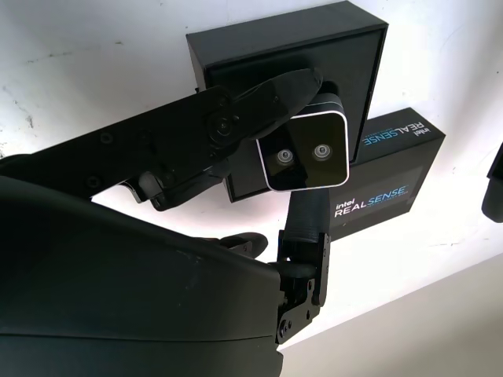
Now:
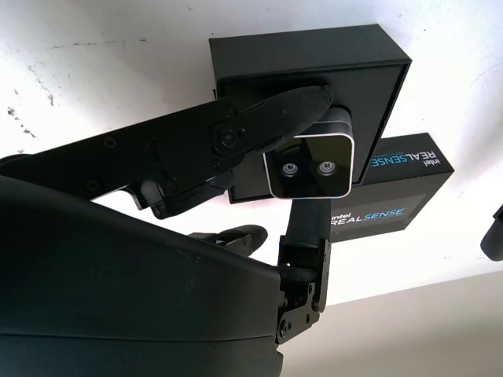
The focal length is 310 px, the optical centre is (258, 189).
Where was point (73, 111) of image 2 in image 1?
[55, 132]
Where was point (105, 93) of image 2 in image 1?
[86, 107]
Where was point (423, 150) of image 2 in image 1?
[410, 122]
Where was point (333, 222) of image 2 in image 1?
[338, 212]
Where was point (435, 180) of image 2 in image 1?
[429, 148]
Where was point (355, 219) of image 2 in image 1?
[360, 205]
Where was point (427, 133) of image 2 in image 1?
[410, 108]
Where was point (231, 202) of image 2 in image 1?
[231, 200]
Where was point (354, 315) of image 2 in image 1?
[374, 328]
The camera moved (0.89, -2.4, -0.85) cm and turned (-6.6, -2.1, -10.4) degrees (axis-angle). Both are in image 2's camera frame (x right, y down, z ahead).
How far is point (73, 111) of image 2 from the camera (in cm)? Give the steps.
In image 1: (55, 132)
Lens distortion: small
Without the rotation = (55, 132) rotated by (6.6, 2.1, 10.4) degrees = (81, 60)
Disparity in y = 60 - 111 = -51 px
Pixels from centre = 60 - 189 = -129 px
Depth = (focal length · move down - pixels from centre · move ahead) / disparity = (310 · (-2.4) - (-129) · (-0.85)) / (-51) = (-744 - 109.65) / (-51) = -853.65 / (-51) = 16.7 cm
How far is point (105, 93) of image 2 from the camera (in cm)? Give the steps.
In image 1: (86, 107)
Lens distortion: small
Without the rotation = (86, 107) rotated by (6.6, 2.1, 10.4) degrees = (115, 40)
Disparity in y = 40 - 93 = -53 px
Pixels from centre = 40 - 189 = -149 px
Depth = (focal length · move down - pixels from centre · move ahead) / disparity = (310 · (-2.4) - (-149) · (-0.85)) / (-53) = (-744 - 126.65) / (-53) = -870.65 / (-53) = 16.4 cm
